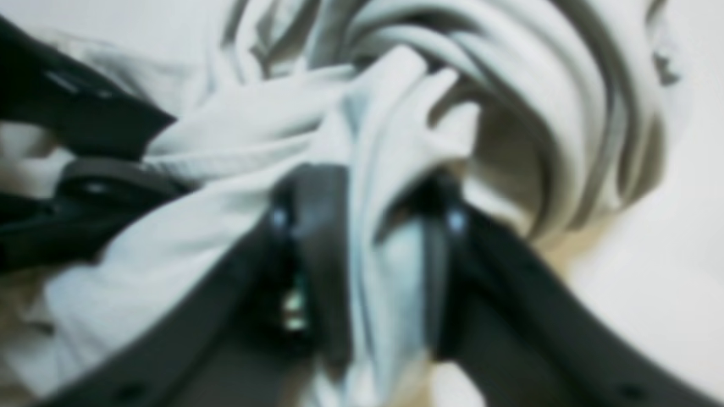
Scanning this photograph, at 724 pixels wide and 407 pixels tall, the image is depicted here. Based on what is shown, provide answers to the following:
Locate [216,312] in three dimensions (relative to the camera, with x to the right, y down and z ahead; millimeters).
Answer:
(-23, 17, 72)

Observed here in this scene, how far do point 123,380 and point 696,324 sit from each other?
0.662 feet

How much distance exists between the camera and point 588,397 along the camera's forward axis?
53 millimetres

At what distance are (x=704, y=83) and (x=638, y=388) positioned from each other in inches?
6.70

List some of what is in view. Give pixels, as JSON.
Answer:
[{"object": "t-shirt", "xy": [501, 37]}]

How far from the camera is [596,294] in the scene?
175 mm

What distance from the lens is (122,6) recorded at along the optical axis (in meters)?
0.177

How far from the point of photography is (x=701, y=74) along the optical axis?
17.4cm

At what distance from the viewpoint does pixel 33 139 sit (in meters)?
0.172

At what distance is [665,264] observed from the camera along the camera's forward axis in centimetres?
17.5

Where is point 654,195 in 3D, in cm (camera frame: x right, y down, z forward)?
(11.4, -0.3, 17.5)

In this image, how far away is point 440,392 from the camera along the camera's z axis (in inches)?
6.88

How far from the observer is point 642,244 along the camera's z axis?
0.574 feet
